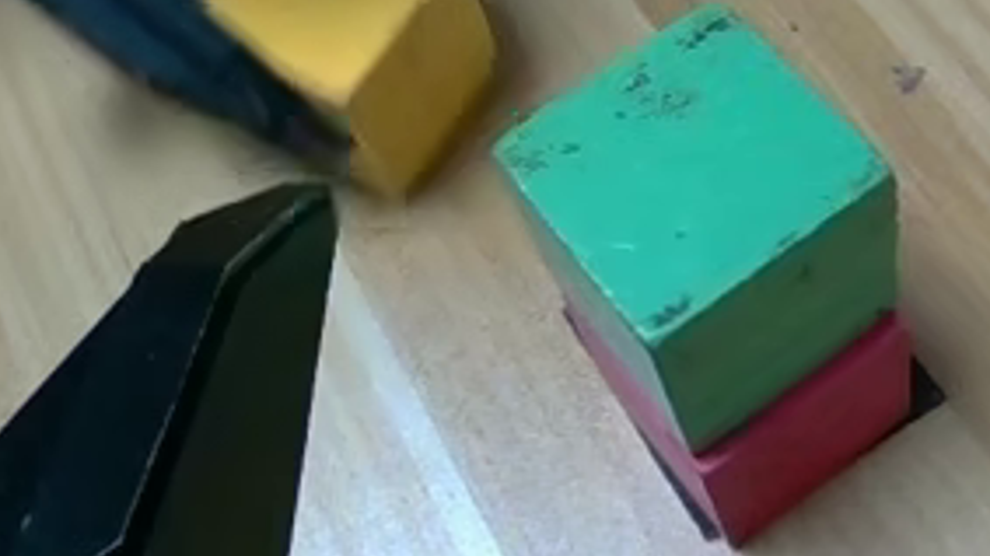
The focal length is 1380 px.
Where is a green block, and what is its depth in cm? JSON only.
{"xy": [711, 215], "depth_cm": 18.1}
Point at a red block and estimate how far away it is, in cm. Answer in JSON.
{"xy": [764, 466], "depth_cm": 21.8}
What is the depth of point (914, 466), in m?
0.237
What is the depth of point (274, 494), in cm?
10.7
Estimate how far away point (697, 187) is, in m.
0.184
